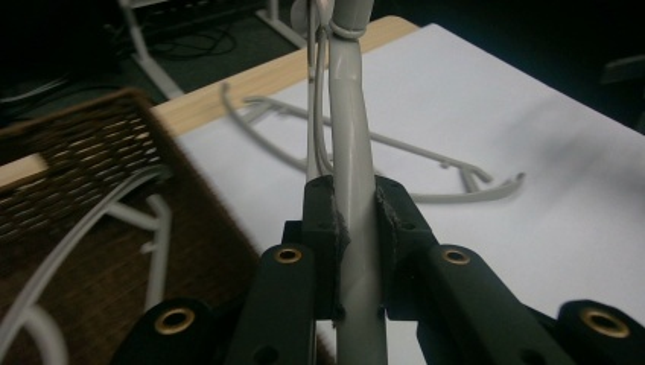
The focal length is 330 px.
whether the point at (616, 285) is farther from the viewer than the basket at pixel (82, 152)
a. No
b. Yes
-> b. Yes
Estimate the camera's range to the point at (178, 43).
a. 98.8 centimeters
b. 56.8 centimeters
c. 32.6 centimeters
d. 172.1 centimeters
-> d. 172.1 centimeters
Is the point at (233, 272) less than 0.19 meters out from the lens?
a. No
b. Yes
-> a. No
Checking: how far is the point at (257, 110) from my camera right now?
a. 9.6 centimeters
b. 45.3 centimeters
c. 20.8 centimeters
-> b. 45.3 centimeters
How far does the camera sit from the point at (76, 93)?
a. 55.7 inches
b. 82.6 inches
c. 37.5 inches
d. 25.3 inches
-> a. 55.7 inches
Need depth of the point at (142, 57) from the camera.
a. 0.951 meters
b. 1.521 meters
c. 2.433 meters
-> b. 1.521 meters
